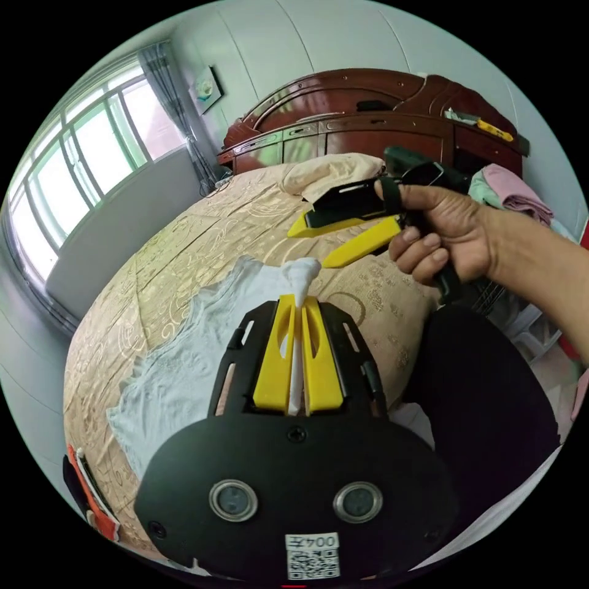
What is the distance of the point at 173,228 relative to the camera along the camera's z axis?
5.847ft

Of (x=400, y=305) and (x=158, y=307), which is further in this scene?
(x=158, y=307)

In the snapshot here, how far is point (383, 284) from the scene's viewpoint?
2.112 ft

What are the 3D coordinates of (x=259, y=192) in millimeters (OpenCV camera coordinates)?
(-383, -1145, 1602)

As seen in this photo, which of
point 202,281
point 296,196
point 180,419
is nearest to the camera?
point 180,419

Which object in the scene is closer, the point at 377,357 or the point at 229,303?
the point at 377,357

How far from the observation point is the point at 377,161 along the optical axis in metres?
0.902

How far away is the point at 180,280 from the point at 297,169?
129.5cm

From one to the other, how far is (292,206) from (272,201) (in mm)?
268

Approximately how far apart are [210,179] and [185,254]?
10.415ft

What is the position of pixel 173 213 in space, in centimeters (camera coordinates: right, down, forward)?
(-275.4, -196.5, 301.4)

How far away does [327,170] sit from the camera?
1103 mm

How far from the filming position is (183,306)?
2.862 ft

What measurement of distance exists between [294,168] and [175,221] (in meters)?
1.792

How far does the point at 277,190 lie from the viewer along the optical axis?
1.527 meters

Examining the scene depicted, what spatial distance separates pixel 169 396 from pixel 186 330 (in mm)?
327

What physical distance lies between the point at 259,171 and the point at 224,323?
222.8 cm

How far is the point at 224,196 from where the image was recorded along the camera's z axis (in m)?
1.913

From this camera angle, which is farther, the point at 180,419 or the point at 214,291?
the point at 214,291

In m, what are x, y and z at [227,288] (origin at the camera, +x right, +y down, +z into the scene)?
(-0.346, -0.066, 0.839)

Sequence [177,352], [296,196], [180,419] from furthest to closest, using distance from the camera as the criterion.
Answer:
[296,196], [177,352], [180,419]

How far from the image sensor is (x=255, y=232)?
1132 mm

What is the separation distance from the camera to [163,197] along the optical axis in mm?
2682
